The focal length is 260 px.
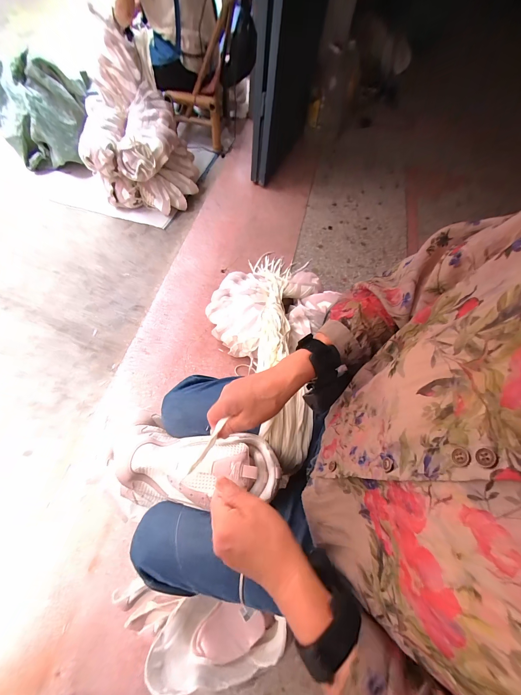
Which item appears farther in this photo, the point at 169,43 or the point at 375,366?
the point at 169,43

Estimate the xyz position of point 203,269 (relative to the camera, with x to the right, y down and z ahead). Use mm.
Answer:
(-253, -342, 1166)

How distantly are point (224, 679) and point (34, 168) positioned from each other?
83.68 inches

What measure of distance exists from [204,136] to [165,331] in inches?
50.75

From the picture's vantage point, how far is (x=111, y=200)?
1255mm

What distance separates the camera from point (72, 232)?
4.070ft

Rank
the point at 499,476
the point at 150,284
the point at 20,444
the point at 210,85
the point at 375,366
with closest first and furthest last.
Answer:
1. the point at 499,476
2. the point at 375,366
3. the point at 20,444
4. the point at 150,284
5. the point at 210,85

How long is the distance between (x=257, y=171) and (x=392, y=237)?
775 millimetres

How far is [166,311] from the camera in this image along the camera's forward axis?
104.2cm

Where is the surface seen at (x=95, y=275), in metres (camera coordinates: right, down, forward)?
(-0.705, -0.309, 1.133)

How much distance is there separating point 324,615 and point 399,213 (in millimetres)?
1746

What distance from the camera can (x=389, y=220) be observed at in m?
1.44

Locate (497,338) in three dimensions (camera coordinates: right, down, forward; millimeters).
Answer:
(151, -6, 169)

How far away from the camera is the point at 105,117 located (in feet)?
3.72

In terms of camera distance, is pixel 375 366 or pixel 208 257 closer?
pixel 375 366

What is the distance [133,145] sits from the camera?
3.532ft

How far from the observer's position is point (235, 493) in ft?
0.94

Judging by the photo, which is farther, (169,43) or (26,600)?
(169,43)

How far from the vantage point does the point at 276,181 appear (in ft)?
4.65

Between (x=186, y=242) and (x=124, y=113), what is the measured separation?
607mm

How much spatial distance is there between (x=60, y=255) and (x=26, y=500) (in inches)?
38.29

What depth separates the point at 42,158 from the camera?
138.4cm

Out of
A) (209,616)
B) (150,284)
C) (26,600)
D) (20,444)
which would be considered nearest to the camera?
(209,616)
